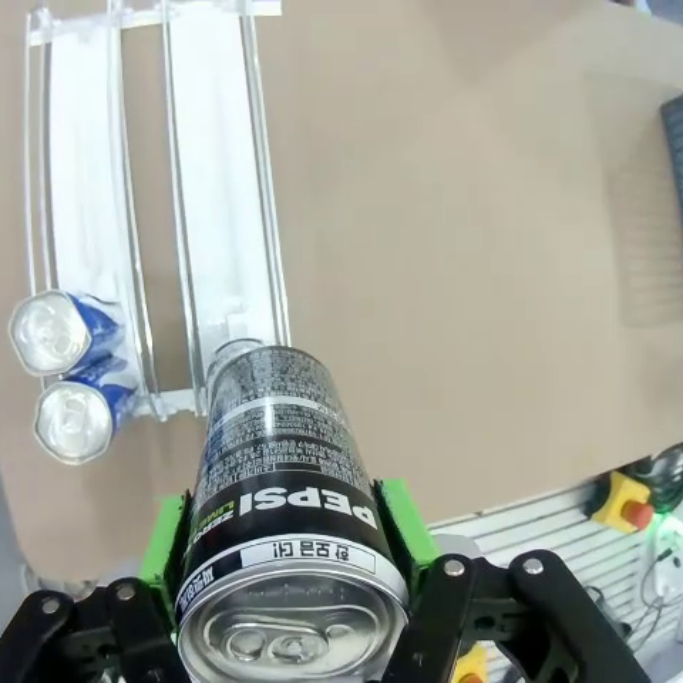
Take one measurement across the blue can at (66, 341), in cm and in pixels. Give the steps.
Real size ≈ 4.8 cm
Opposite edges: (66, 293), (66, 373)
Size in pixels = 373 - 293 = 80 px
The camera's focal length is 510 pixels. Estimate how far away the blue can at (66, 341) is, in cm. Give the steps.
Depth = focal length × real size / size in pixels = 510 × 4.8 / 80 = 30.6 cm
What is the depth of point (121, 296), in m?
0.422
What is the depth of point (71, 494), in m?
0.440
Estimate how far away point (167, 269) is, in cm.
42.8
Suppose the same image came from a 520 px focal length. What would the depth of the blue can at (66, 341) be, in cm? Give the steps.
Depth = focal length × real size / size in pixels = 520 × 4.8 / 80 = 31.2 cm
